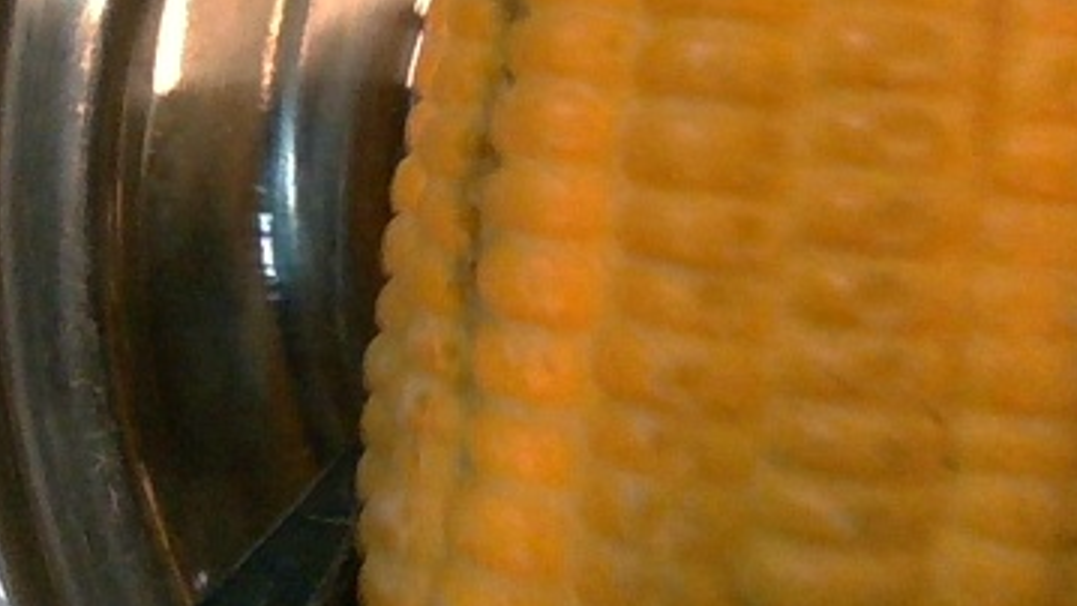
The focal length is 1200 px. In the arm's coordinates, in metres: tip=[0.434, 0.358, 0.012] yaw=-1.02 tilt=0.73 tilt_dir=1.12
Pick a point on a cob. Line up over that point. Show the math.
Cob: at (802, 214)
Where the gripper would land: (682, 462)
Error right in the picture ≈ 0.020 m
Error up in the picture ≈ 0.019 m
Picture right, in the arm's axes = (cos(yaw), sin(yaw)) = (cos(-1.02), sin(-1.02)) = (0.523, -0.852)
Picture up, in the arm's axes = (-sin(yaw), cos(yaw)) = (0.852, 0.523)
Move = error right × picture right + error up × picture up = 0.020 × (0.523, -0.852) + 0.019 × (0.852, 0.523) = (0.027, -0.007) m
Goal = tip + move = (0.434, 0.358) + (0.027, -0.007) = (0.461, 0.351) m
Length of the move = √(0.027² + (-0.007)²) = 0.028 m
Already lined up (within 0.02 m)? 0.028 ≥ 0.02, so no
